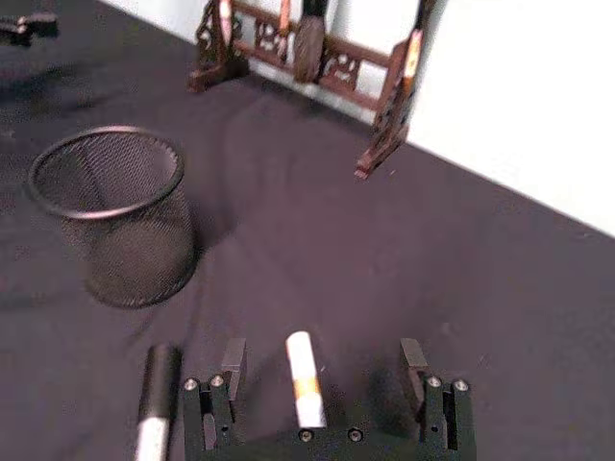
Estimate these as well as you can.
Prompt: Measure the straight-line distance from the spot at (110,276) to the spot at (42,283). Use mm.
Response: 72 millimetres

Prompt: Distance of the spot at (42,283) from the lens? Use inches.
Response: 10.9 inches

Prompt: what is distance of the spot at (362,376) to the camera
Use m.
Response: 0.252 metres

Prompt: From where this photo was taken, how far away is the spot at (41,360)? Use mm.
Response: 238 millimetres

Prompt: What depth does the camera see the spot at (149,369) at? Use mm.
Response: 228 millimetres

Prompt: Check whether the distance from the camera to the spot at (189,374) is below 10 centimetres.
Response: no

